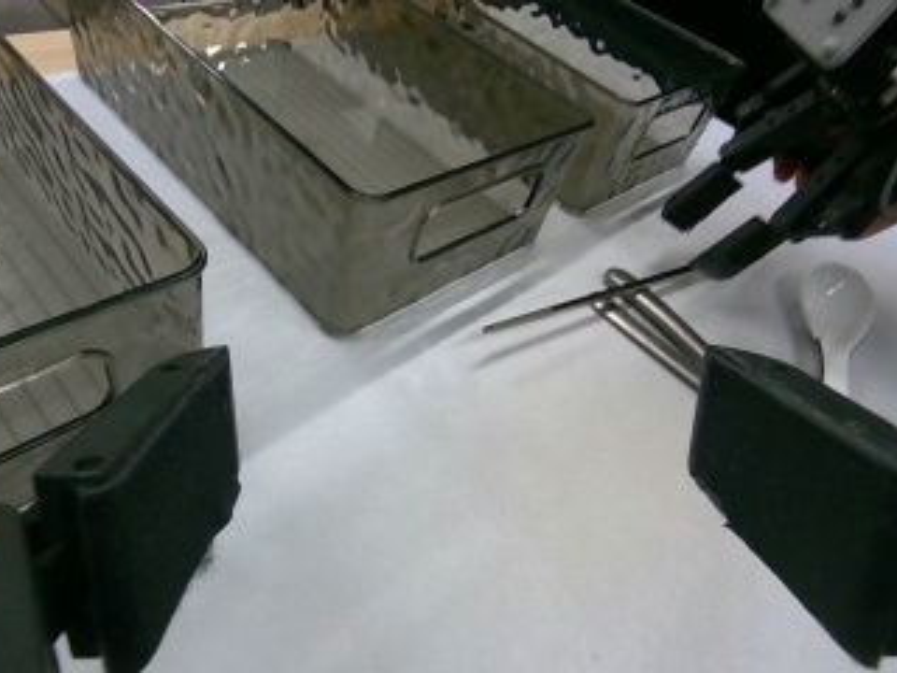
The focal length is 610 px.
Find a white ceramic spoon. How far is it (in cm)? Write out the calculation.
Location: (836, 290)
Endpoints: (808, 329), (867, 329)
Size in the image = 867 - 808 = 59 px
Actual size ≈ 3.5 cm
Depth = focal length * actual size / size in the image = 610 * 3.5 / 59 = 36.2 cm
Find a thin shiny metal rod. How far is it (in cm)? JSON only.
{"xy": [654, 279], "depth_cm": 34.5}
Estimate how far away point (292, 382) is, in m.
0.249
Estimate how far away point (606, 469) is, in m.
0.253
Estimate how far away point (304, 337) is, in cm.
26.6
